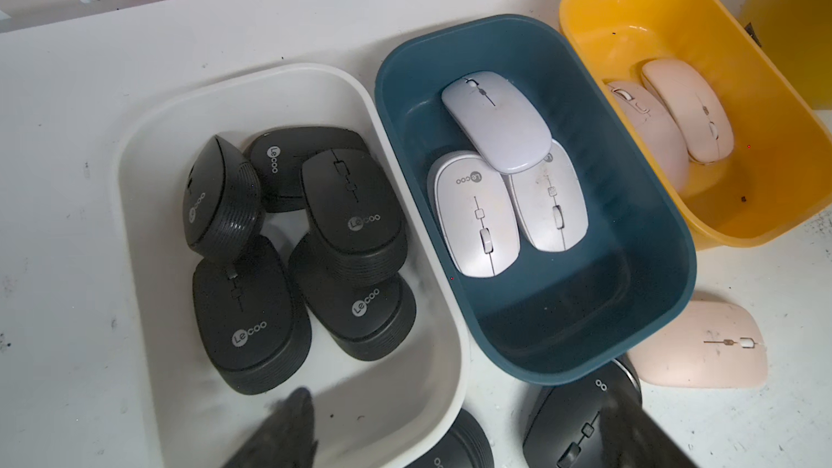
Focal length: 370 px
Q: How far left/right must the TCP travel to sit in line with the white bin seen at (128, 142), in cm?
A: 20.3 cm to the left
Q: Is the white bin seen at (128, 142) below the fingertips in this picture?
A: no
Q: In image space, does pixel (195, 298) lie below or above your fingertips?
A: above
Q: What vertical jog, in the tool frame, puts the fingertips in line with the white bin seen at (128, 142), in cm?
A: 0.9 cm up
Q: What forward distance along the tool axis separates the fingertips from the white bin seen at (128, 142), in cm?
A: 15.7 cm
